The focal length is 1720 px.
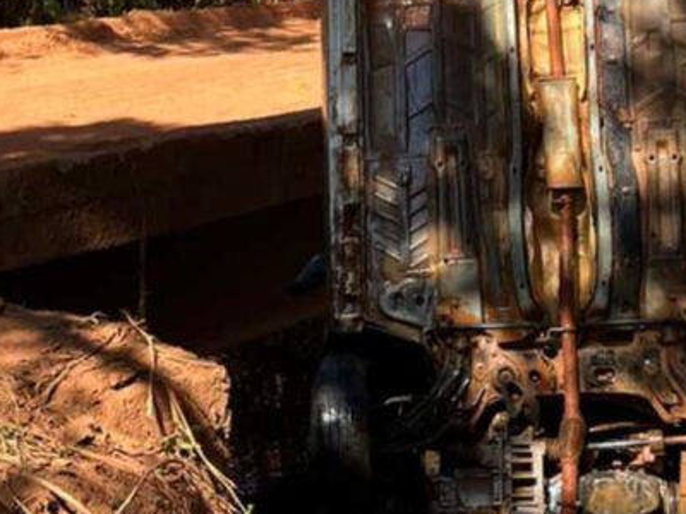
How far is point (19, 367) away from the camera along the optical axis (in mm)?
4569

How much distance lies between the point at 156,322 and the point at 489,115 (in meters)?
2.16

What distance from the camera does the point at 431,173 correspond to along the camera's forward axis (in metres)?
6.57

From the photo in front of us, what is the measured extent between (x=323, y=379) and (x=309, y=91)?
382cm

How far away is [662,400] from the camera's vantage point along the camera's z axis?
20.3 feet

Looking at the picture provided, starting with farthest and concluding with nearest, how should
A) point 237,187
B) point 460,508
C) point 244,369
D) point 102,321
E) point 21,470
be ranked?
1. point 244,369
2. point 237,187
3. point 460,508
4. point 102,321
5. point 21,470

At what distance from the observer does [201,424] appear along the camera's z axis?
4738 millimetres

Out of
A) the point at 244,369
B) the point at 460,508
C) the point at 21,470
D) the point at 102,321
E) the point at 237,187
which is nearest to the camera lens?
the point at 21,470

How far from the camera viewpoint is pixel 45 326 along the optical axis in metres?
4.98

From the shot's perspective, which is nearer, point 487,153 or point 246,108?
point 487,153

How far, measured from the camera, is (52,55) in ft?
38.3

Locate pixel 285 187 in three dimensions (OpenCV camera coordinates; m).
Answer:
(-0.27, -0.33, 8.17)

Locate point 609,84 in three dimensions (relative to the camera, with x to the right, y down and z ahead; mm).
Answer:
(1048, -678, 6704)

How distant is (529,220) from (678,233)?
575 millimetres

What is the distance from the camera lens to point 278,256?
8714 mm

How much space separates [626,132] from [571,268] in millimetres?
674

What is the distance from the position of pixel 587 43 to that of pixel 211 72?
4.40 m

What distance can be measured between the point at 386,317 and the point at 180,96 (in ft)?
11.3

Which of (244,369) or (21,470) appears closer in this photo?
(21,470)

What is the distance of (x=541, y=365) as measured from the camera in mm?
6240

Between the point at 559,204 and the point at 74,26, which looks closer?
the point at 559,204

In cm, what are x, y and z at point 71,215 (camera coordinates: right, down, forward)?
(-109, -17, 700)

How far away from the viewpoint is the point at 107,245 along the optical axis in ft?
23.6
